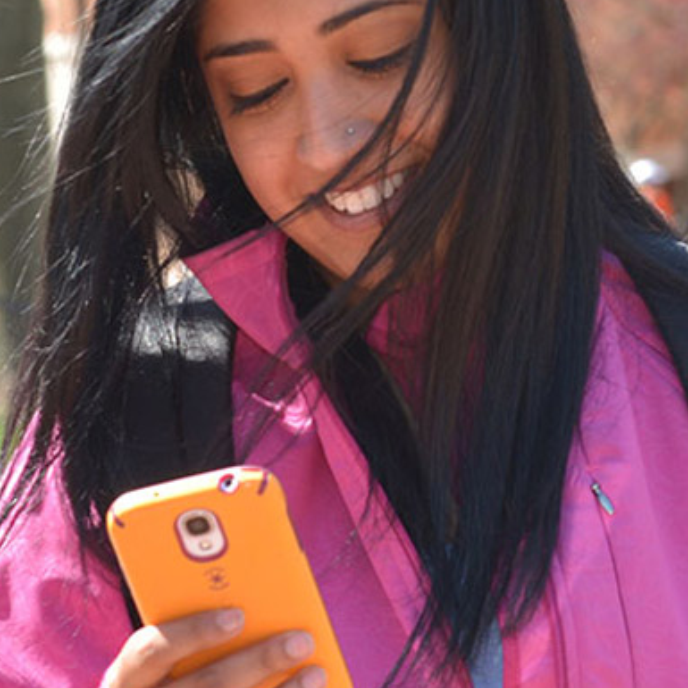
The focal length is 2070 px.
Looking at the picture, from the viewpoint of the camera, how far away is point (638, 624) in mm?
1656

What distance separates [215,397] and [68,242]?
9.1 inches

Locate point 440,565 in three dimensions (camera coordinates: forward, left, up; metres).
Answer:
(1.70, -0.08, -0.18)

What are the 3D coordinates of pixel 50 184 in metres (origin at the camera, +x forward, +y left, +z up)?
(1.95, 0.28, 0.15)

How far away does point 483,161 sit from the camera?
5.78ft

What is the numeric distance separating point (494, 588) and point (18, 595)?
0.38m

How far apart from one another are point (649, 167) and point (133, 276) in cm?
1165

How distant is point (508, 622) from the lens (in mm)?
1662

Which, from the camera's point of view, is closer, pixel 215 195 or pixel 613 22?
pixel 215 195

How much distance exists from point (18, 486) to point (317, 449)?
10.1 inches

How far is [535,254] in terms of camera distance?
1795mm

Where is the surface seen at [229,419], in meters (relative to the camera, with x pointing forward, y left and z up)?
(1.77, 0.10, -0.06)

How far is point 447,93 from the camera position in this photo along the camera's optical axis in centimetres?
174

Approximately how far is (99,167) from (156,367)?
208 mm

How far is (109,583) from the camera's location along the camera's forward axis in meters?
1.68

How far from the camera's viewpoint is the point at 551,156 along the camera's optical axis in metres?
1.80

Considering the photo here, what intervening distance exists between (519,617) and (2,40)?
13578 millimetres

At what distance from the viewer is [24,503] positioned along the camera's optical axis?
69.1 inches

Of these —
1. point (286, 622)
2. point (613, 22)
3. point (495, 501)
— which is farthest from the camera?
point (613, 22)

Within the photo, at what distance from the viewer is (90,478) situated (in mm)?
1737

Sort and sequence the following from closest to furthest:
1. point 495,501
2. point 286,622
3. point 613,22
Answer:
point 286,622 < point 495,501 < point 613,22

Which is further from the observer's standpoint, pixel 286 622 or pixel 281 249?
pixel 281 249

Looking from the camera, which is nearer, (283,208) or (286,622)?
(286,622)
